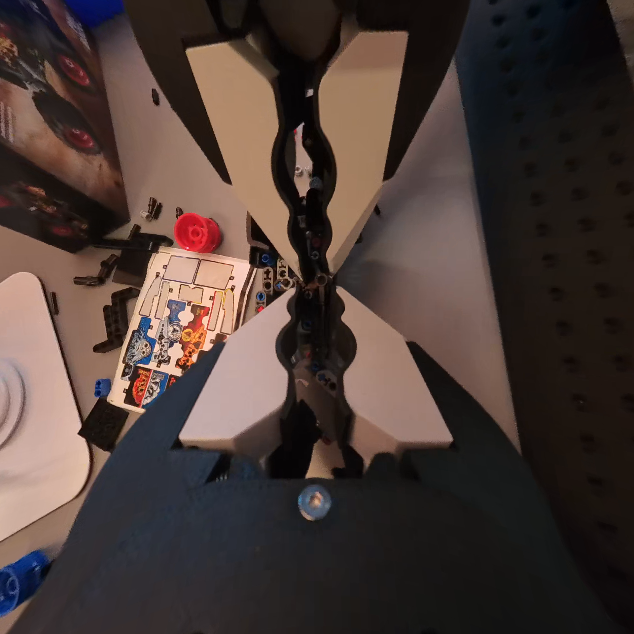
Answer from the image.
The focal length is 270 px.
> Does the table near column 192, row 161 appear deeper in the image than the dark lego assembly near column 314, row 261?
Yes
> Where along the depth axis is the square black plate near column 103, row 424, counting from the camera? Report lengths in inches.
Approx. 8.7in
> How much distance lies between the table near column 192, row 161 and the red wheel hub near column 195, row 236, point to point? Report lengths in inches.
Approx. 3.6in
> What is the depth value of the red wheel hub near column 195, row 236? Report lengths in inches.
Approx. 8.9in
> Is pixel column 480, row 9 located more distant from the camera compared to the white board near column 31, row 394?
No
> how far away is pixel column 113, row 305 from the camera in this shot
Report lengths in inches.
Approx. 9.3in
> Find the distance between the sticker sheet near column 182, row 326 and the dark lego assembly near column 314, row 261. Report lengths in inches.
Approx. 5.7in
> Measured from the camera, is the sticker sheet near column 182, row 326 farther than pixel column 615, row 5?
No
